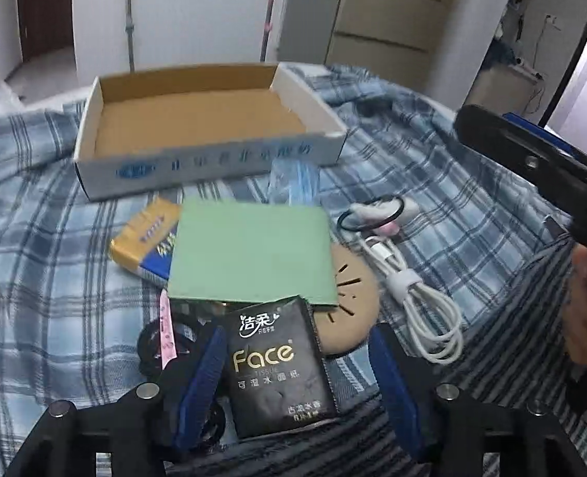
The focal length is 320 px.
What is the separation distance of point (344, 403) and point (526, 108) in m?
2.556

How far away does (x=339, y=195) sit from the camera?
0.285 m

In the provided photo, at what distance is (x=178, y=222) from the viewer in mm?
188

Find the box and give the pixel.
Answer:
(203, 140)

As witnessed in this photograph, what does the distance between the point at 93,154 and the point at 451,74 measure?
1.671m

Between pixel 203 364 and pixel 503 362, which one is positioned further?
pixel 503 362

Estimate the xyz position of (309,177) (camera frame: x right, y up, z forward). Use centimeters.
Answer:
(1.2, 4.6, 23.8)

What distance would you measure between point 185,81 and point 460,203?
1.175 ft

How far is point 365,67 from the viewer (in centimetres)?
108.4

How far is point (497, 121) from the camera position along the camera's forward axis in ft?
0.331

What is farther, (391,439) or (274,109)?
(274,109)

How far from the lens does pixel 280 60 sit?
4.503 ft

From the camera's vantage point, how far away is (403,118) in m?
0.372

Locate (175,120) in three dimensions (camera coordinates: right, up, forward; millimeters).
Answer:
(-130, 131, 317)

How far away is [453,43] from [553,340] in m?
1.594

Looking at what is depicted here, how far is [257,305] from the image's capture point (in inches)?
6.44

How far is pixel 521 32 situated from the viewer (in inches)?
64.39

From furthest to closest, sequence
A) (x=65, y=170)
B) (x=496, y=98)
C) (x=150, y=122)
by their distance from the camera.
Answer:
(x=496, y=98), (x=150, y=122), (x=65, y=170)
